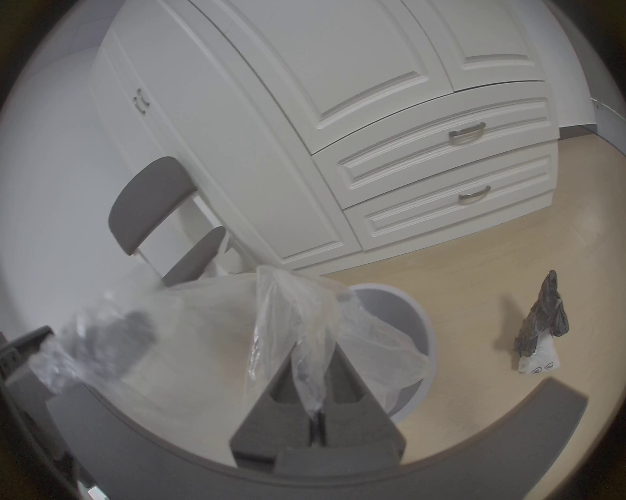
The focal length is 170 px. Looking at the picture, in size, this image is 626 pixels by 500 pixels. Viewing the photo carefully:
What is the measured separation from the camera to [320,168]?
43.5 centimetres

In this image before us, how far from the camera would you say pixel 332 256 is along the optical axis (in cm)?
65.5

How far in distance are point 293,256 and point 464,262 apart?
618 mm

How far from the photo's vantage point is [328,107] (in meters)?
0.33

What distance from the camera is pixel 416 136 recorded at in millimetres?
320

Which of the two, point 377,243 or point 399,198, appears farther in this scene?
point 377,243

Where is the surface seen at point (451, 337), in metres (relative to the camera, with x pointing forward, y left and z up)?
(0.308, -0.332, -0.207)

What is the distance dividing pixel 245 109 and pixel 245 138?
0.08 m

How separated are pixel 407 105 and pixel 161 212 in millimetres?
804

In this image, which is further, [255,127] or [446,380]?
[255,127]

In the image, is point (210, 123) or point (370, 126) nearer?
point (370, 126)

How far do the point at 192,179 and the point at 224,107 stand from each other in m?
0.30

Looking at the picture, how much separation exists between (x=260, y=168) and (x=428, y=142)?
0.47 metres

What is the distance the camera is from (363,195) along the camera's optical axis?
1.500 feet

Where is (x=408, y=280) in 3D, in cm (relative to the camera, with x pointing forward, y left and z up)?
(49.6, -30.6, -9.6)

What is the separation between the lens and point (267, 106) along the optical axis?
1.128 feet

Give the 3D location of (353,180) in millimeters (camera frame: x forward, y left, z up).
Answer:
(439, -113, 192)

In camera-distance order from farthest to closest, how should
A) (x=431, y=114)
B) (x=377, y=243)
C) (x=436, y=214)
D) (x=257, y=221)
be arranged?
(x=257, y=221)
(x=377, y=243)
(x=436, y=214)
(x=431, y=114)

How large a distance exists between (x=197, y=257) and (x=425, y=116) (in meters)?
0.57

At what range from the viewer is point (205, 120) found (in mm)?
380

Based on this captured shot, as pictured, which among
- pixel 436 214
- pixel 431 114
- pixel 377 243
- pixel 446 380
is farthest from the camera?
pixel 377 243

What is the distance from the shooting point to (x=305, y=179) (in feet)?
1.53

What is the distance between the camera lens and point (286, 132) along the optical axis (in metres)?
0.39
